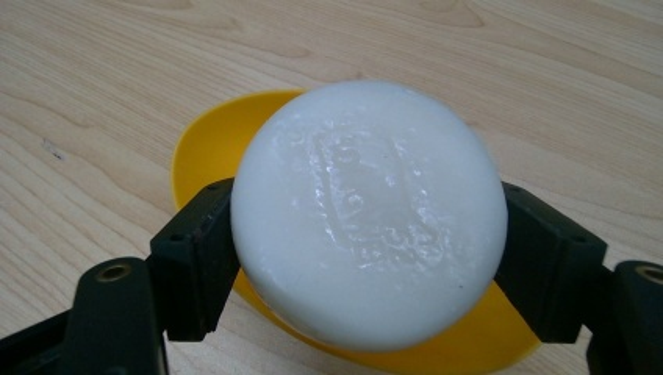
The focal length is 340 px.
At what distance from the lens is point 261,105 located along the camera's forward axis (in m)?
0.12

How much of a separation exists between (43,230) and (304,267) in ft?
0.56

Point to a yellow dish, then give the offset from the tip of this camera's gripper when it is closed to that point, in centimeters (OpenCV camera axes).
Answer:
[211,147], offset (-5.1, -2.1, 0.9)

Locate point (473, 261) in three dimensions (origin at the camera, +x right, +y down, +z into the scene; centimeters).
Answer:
(2.9, 1.5, 7.0)

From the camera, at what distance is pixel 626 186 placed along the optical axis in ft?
0.52

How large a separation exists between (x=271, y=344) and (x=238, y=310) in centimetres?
2.1

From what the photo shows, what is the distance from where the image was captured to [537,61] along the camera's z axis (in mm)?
183

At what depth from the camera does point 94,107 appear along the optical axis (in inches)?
7.43

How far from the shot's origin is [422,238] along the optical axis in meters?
0.07

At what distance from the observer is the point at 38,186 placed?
17.6 cm

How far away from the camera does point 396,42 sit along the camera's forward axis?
0.627 feet

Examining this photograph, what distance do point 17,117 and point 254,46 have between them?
0.14 metres

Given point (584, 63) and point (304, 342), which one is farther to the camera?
point (584, 63)

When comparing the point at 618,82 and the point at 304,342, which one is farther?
the point at 618,82

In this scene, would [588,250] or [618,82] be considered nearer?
[588,250]

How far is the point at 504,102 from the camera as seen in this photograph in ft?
0.58

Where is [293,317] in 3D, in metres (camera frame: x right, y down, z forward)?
(-0.008, 0.027, 0.070)
